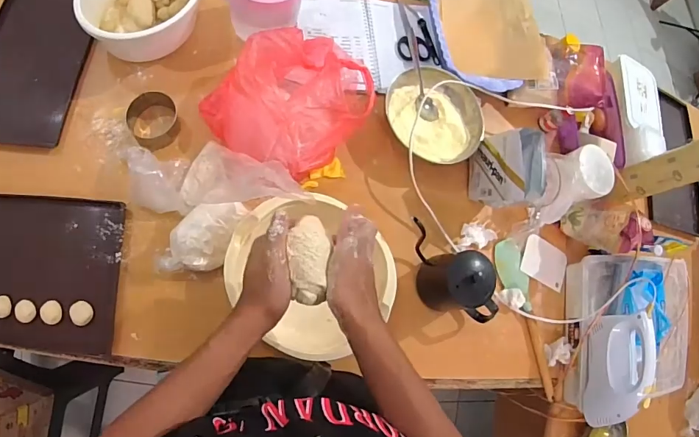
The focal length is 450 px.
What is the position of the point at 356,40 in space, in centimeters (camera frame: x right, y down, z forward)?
(2.0, -32.2, 77.6)

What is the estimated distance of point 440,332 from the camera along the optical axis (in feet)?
2.366

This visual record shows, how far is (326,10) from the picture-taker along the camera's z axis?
2.573 feet

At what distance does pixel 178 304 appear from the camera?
0.636 meters

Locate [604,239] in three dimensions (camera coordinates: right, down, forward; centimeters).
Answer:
(46.1, 2.5, 72.3)

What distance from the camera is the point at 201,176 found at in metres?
0.649

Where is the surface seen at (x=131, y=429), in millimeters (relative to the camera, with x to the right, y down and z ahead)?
(-196, 192, 347)

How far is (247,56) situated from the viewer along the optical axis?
0.623m

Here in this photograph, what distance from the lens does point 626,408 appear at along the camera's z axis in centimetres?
60.6

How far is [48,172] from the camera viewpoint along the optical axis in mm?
618

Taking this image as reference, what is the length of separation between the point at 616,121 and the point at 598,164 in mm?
237

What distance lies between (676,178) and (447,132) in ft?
1.471

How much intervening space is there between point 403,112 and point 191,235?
38.9 cm

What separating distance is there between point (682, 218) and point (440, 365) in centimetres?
78.3

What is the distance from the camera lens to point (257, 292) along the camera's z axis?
1.445 feet

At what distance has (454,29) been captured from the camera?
2.545 feet

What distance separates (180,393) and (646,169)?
2.787ft
